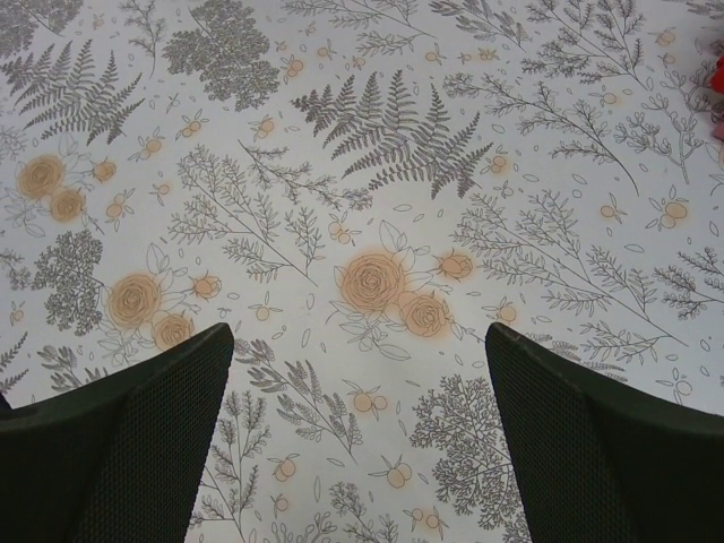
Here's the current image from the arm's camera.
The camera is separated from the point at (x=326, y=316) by 11.6 in.
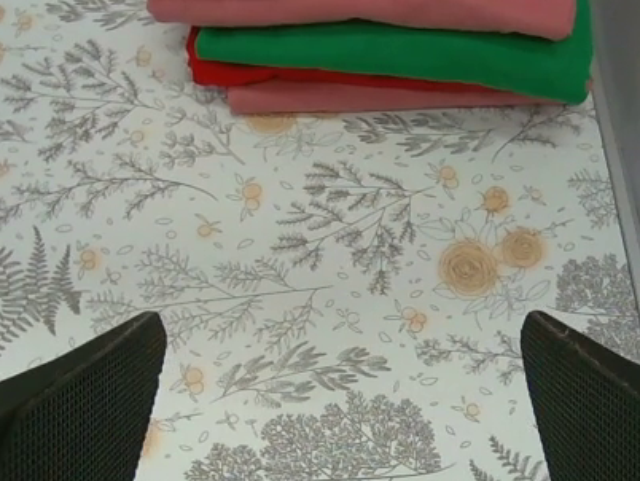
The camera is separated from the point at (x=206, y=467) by 14.7 in.
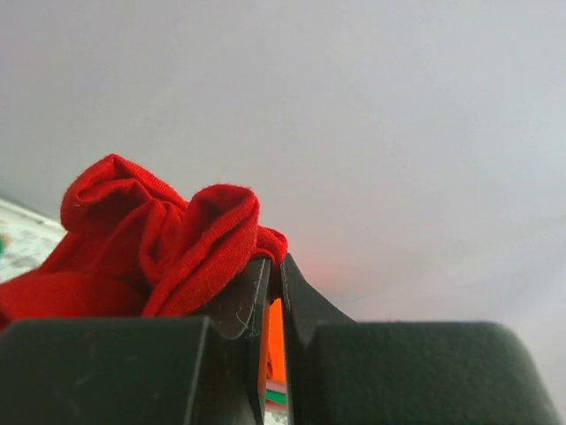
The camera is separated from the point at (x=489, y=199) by 29.6 in.
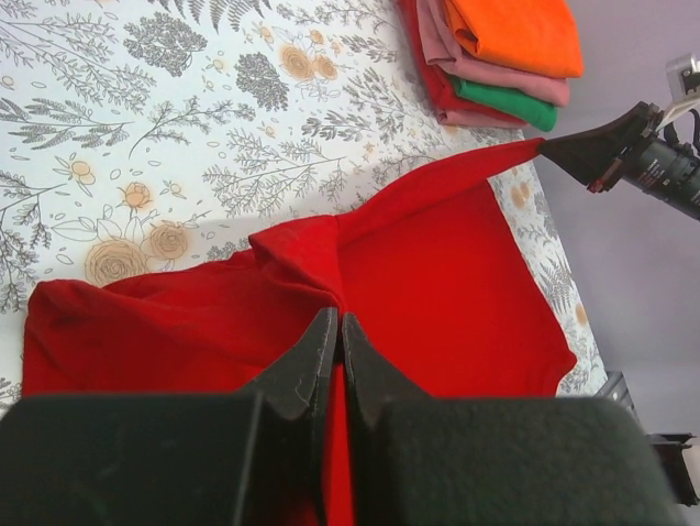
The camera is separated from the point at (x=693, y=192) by 18.9 in.
